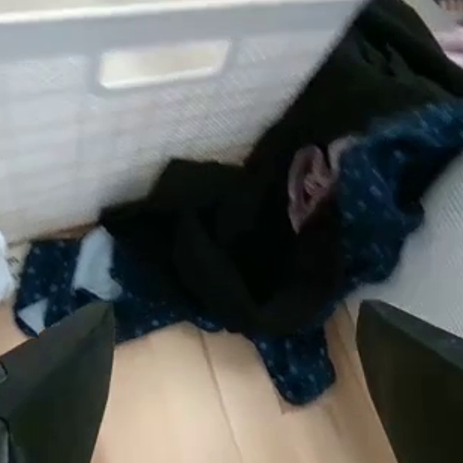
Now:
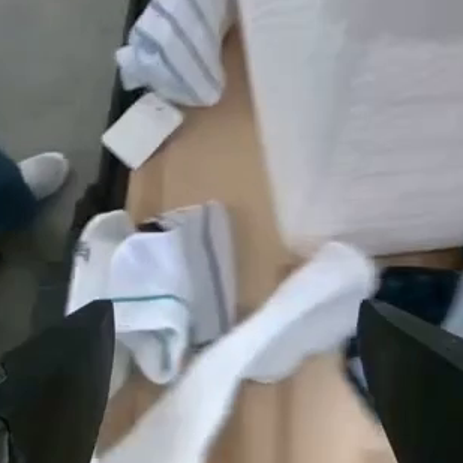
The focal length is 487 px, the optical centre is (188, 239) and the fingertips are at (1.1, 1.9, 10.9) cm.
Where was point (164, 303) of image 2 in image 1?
out of view
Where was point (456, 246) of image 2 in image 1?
[84, 224]
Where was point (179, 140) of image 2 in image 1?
out of view
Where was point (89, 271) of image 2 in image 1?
out of view
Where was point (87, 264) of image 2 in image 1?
out of view
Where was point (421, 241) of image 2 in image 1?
[53, 221]
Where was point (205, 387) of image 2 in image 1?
out of view
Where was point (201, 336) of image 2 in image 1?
out of view
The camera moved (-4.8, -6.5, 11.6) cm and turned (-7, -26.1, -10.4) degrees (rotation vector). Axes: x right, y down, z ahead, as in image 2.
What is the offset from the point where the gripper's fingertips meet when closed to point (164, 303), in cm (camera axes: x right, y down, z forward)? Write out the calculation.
Same point in image 1: out of view, so can't triangulate
Depth ≈ 23.7 cm
Right of the camera = (x - centre x) · depth / focal length = (164 - 188) · 23.7 / 487 = -1.2 cm
Down from the camera = (y - centre y) · depth / focal length = (303 - 239) · 23.7 / 487 = 3.1 cm
Offset = (right, down, depth) - fingertips = (-1.2, 3.1, 23.7) - (1.1, 1.9, 10.9) = (-2.3, 1.2, 12.8) cm
Is that point where the fingertips would close? no
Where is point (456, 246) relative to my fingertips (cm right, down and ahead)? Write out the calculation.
Same point in image 1: (84, 224)
Lens distortion: small
With the camera's turn undone = (84, 224) rotated by (7, 26.1, 10.4) degrees = (319, 164)
Disparity in x = 319 - 456 = -137 px
Pixels from centre = 319 - 188 = 131 px
Depth = (focal length · move right - pixels from centre · move ahead) / disparity = (487 · (-4.8) - 131 · 11.6) / (-137) = (-2337.6 - 1519.6) / (-137) = -3857.2 / (-137) = 28.2 cm
Right of the camera = (x - centre x) · depth / focal length = (456 - 188) · 28.2 / 487 = 15.5 cm
Down from the camera = (y - centre y) · depth / focal length = (246 - 239) · 28.2 / 487 = 0.4 cm
Offset = (right, down, depth) - fingertips = (15.5, 0.4, 28.2) - (1.1, 1.9, 10.9) = (14.4, -1.5, 17.3) cm
Is that point where the fingertips would close? no
